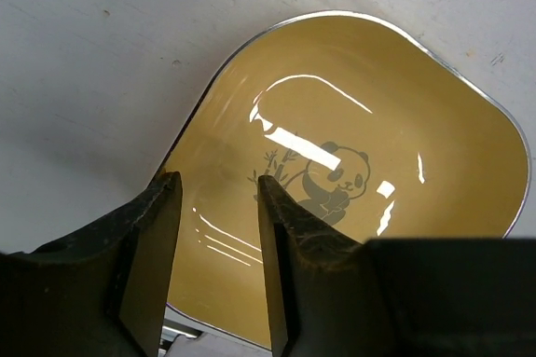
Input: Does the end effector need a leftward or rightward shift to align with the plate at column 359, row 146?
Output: right
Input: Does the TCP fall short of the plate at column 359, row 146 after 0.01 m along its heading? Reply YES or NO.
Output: YES
